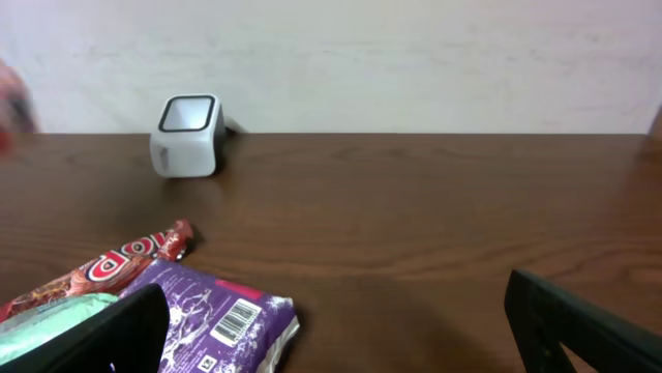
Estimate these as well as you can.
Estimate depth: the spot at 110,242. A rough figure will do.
36 centimetres from the camera.
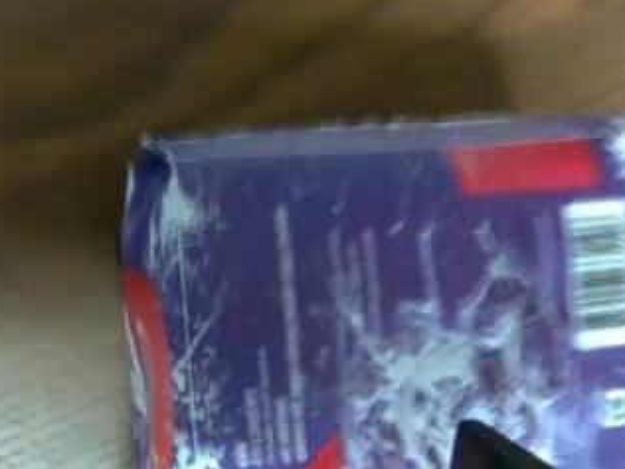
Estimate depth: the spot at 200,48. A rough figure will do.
18 centimetres from the camera.
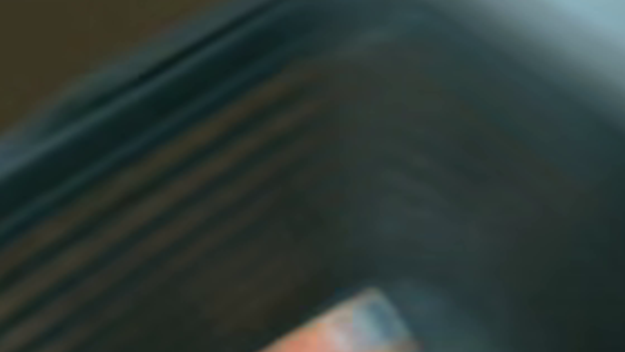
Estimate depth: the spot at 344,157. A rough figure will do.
41 centimetres from the camera.
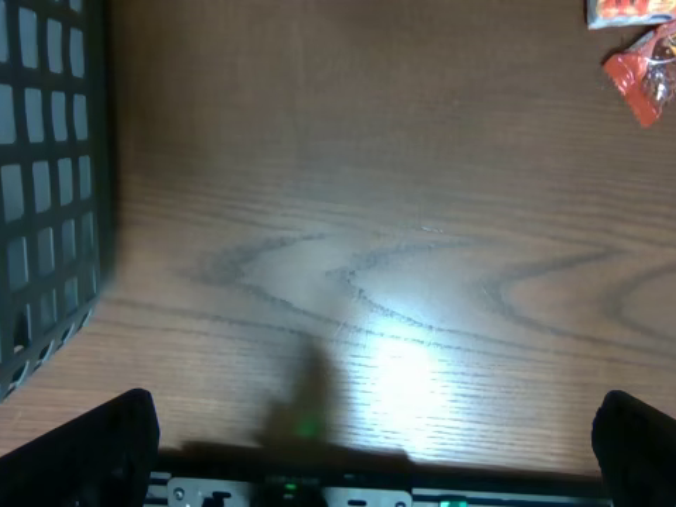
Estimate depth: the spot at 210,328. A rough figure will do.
37 centimetres from the camera.
